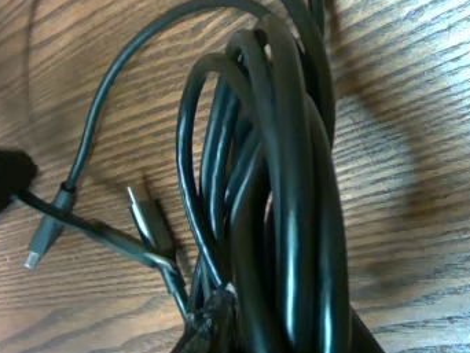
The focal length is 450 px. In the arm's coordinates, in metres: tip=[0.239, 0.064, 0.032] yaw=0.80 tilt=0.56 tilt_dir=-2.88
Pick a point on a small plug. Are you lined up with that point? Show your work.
Small plug: at (50, 228)
Spot straight below the gripper: (358, 243)
Gap right in the picture ≈ -0.142 m
Gap up in the picture ≈ -0.018 m (measured in the arm's xy plane; from this camera angle, the point appears above the landing spot)
Picture right, in the arm's axes = (cos(yaw), sin(yaw)) = (cos(0.80), sin(0.80)) = (0.697, 0.717)
Picture up, in the arm's axes = (-sin(yaw), cos(yaw)) = (-0.717, 0.697)
Move = gap right × picture right + gap up × picture up = -0.142 × (0.697, 0.717) + (-0.018) × (-0.717, 0.697) = (-0.086, -0.114) m
Target = tip + move = (0.239, 0.064) + (-0.086, -0.114) = (0.153, -0.050) m
Length of the move = √((-0.086)² + (-0.114)²) = 0.143 m
Lined up (within 0.02 m)? 0.143 ≥ 0.02, so no
